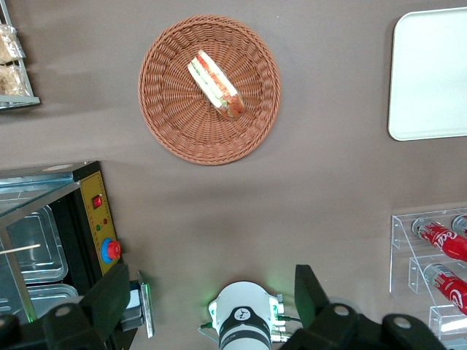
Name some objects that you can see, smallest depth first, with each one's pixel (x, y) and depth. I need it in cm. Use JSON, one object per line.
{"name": "wrapped sandwich", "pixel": [212, 81], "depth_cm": 52.7}
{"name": "red cola bottle", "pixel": [452, 287], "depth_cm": 56.8}
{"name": "red cola bottle", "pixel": [448, 241], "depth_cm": 58.8}
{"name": "clear plastic container", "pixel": [45, 263], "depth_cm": 60.6}
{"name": "clear plastic container", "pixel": [43, 298], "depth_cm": 62.3}
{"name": "white tray", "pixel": [428, 90], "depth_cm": 62.4}
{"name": "round wicker basket", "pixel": [174, 109], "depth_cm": 62.7}
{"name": "clear acrylic rack", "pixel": [411, 254], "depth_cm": 73.0}

